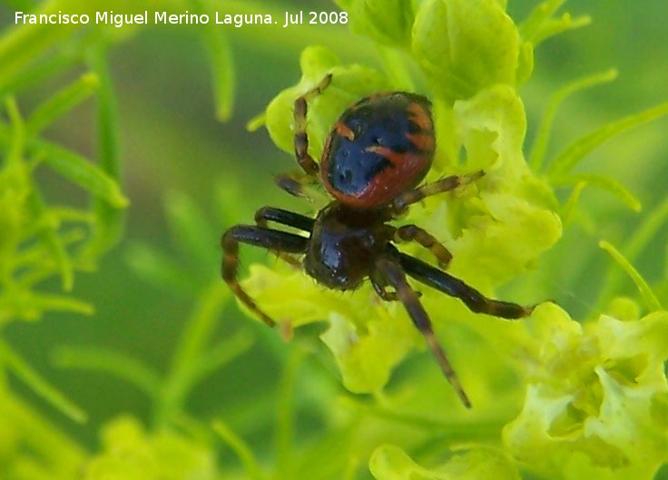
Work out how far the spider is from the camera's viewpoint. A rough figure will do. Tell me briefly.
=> Its depth is about 6cm.
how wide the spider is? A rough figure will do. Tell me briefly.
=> Looks like 1cm.
